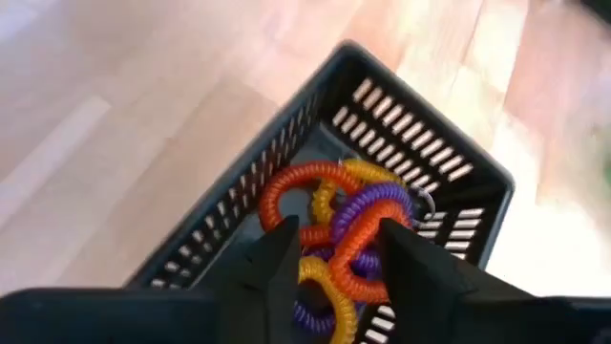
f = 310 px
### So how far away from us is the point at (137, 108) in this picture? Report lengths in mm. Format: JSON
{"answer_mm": 163}

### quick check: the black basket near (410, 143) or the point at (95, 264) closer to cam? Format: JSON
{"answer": "point at (95, 264)"}

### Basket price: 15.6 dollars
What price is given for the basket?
The basket's price is given as 15.6 dollars.

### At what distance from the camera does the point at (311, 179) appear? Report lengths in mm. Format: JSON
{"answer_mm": 168}

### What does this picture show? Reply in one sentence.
A dark gripper reaches into a slotted black basket holding brightly coloured ring-like or coiled items, on a light wooden surface.

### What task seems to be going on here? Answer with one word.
Grasping

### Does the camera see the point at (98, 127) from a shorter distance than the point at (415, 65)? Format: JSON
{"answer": true}

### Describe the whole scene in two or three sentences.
A black plastic basket with slotted sides sits on a pale wood surface. Inside are several ridged, curved items in orange-red, purple and yellow. Dark, blurry gripper fingers come in from the bottom edge and reach over the items.

